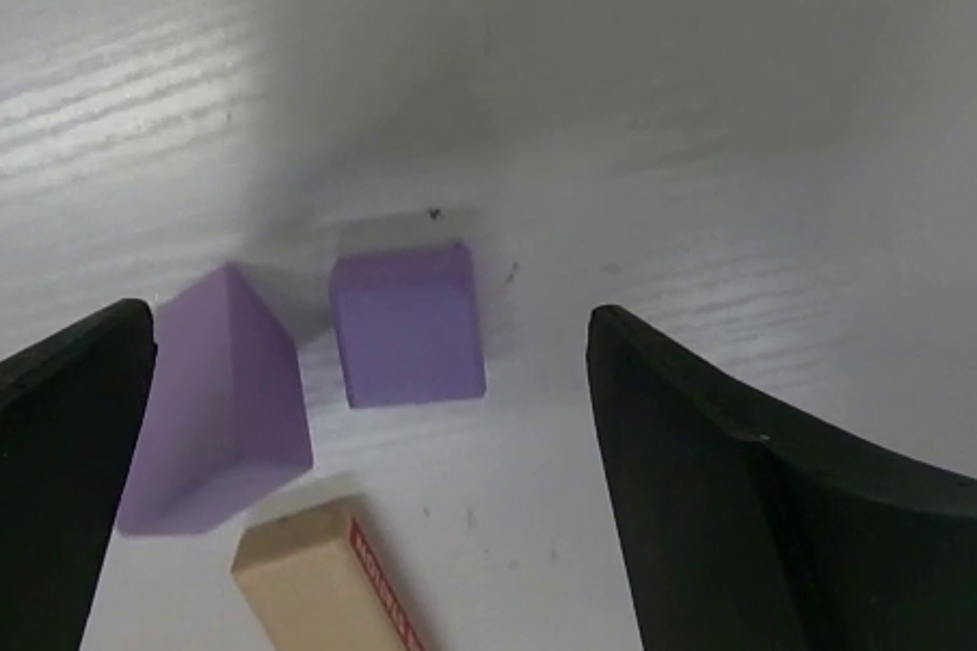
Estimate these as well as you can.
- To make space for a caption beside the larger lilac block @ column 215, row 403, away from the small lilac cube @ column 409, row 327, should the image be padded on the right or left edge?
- left
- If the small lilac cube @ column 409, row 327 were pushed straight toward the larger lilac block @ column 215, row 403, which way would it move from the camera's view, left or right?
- left
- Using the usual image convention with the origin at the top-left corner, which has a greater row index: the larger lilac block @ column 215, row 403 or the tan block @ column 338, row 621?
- the tan block
